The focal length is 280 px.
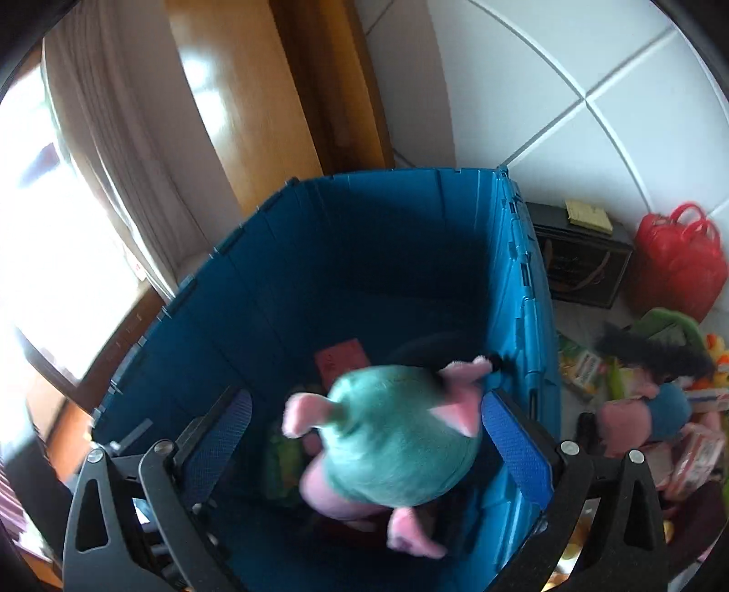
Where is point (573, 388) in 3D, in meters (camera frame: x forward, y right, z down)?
(0.374, 0.367, 0.140)

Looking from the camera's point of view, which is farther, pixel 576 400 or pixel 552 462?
pixel 576 400

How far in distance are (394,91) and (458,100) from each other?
0.138 m

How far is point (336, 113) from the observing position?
1.515ft

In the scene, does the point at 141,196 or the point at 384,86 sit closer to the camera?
the point at 384,86

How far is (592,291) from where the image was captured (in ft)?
1.515

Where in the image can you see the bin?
[523,296]

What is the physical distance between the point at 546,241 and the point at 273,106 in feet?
1.996

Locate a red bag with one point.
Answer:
(679,259)

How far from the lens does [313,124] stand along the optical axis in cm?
46.8

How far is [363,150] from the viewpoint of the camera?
0.506m

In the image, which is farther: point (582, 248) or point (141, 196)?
point (141, 196)

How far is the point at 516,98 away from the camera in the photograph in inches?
14.73

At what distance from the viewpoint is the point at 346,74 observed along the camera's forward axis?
38.8 cm

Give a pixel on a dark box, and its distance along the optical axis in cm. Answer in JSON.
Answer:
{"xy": [582, 259], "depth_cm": 42.9}

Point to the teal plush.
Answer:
(401, 437)

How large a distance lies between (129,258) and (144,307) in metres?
0.326

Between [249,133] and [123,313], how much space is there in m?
0.990

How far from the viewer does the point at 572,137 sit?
372 mm

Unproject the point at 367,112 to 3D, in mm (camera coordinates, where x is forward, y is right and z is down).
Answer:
(441, 6, -375)

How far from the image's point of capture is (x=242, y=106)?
459mm
